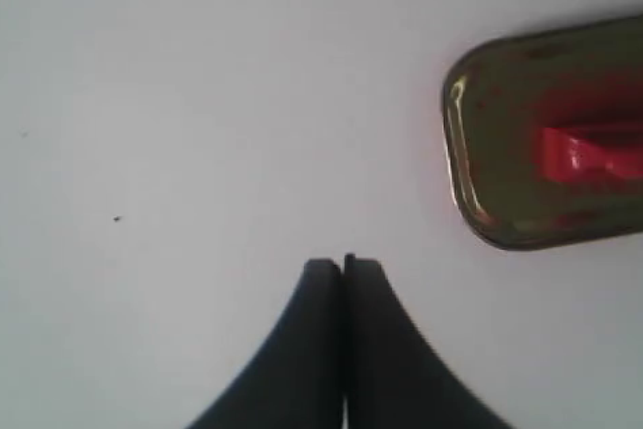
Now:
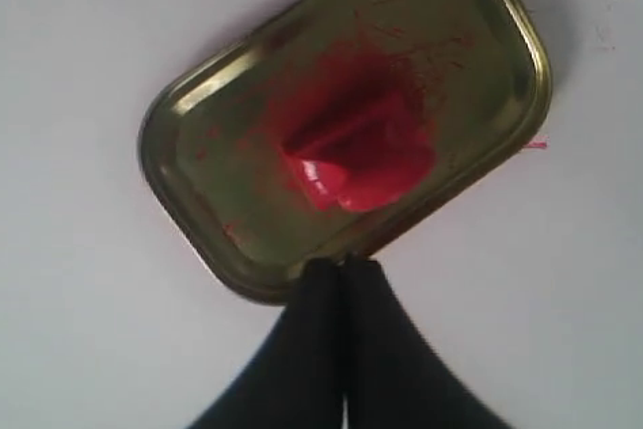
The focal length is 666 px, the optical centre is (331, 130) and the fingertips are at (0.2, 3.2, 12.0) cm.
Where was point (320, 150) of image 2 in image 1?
[585, 134]
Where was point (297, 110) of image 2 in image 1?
[570, 104]
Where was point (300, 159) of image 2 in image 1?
[566, 135]
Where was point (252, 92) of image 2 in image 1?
[540, 75]
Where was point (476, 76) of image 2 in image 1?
out of view
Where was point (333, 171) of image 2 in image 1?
[592, 152]
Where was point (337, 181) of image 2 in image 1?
[592, 160]
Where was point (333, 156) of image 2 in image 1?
[595, 141]
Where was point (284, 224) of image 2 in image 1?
[519, 187]
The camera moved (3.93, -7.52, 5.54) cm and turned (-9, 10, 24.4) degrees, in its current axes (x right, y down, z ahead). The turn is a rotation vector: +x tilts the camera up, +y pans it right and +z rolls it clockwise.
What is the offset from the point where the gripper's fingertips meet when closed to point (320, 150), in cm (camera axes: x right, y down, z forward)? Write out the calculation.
Match in image 1: (585, 134)
Lens distortion: small
With the camera's turn undone = (585, 134) rotated by (9, -10, -24.4) degrees = (424, -46)
Disparity in y = -46 − 150 = -196 px
Pixels from centre = -46 − 130 = -176 px
Depth = (focal length × move down − pixels from centre × move ahead) ÷ disparity = (666 × (-7.52) − (-176) × 5.54) ÷ (-196) = (-5008.32 − (-975.04)) ÷ (-196) = -4033.28 ÷ (-196) = 20.6 cm
Right of the camera = (x − centre x) × depth ÷ focal length = (320 − 331) × 20.6 ÷ 666 = -0.3 cm
Down from the camera = (y − centre y) × depth ÷ focal length = (150 − 130) × 20.6 ÷ 666 = 0.6 cm
From the fingertips = (right, down, depth) − fingertips = (-0.3, 0.6, 20.6) − (0.2, 3.2, 12.0) = (-0.5, -2.6, 8.6) cm
Would closing now pinch that exact spot? no
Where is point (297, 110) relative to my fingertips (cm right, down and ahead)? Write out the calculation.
Match in image 1: (570, 104)
Lens distortion: small
With the camera's turn undone = (570, 104) rotated by (9, -10, -24.4) degrees = (400, -68)
Disparity in y = -68 − 110 = -178 px
Pixels from centre = -68 − 130 = -198 px
Depth = (focal length × move down − pixels from centre × move ahead) ÷ disparity = (666 × (-7.52) − (-198) × 5.54) ÷ (-178) = (-5008.32 − (-1096.92)) ÷ (-178) = -3911.4 ÷ (-178) = 22.0 cm
Right of the camera = (x − centre x) × depth ÷ focal length = (297 − 331) × 22.0 ÷ 666 = -1.1 cm
Down from the camera = (y − centre y) × depth ÷ focal length = (110 − 130) × 22.0 ÷ 666 = -0.7 cm
From the fingertips = (right, down, depth) − fingertips = (-1.1, -0.7, 22.0) − (0.2, 3.2, 12.0) = (-1.3, -3.9, 10.0) cm
Would closing now pinch that exact spot? no
